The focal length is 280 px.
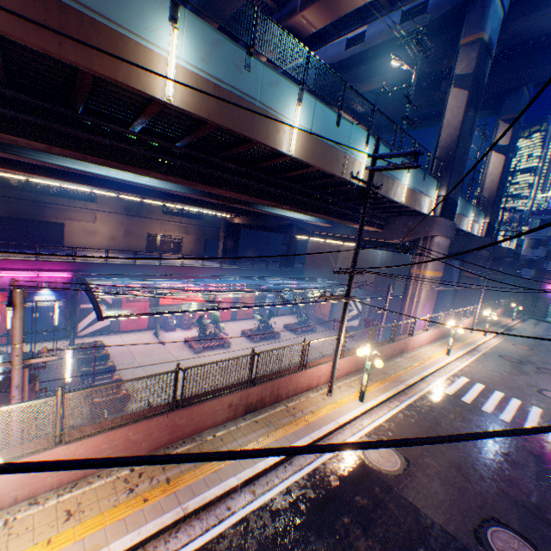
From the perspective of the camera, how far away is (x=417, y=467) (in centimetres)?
841

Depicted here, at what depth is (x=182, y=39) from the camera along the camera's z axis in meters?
7.77

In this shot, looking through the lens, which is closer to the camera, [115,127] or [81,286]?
[115,127]

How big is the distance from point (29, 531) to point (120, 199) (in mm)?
46447

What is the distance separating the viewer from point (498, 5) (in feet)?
64.4

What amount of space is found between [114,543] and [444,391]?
14.1m

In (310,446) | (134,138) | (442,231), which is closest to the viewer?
(310,446)

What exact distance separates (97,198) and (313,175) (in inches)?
1584

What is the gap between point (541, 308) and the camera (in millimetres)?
39938

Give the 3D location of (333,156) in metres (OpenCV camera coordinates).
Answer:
(2.71, -5.56, 12.84)

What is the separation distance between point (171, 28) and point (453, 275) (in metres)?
81.9

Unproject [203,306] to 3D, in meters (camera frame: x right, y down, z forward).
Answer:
(-8.75, 3.82, 33.53)

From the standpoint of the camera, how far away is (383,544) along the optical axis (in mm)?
6031

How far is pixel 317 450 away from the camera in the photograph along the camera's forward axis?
1.34 m

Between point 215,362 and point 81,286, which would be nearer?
point 215,362

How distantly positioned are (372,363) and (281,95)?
13165mm

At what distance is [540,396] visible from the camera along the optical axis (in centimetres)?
1460

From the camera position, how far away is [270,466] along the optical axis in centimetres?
745

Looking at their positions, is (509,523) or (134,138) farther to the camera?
(134,138)

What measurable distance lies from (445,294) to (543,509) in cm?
6269

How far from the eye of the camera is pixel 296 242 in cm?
5459

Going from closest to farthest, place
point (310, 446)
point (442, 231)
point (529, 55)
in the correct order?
point (310, 446) → point (442, 231) → point (529, 55)

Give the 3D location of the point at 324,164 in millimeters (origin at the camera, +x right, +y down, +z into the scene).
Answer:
(2217, -5041, 12555)
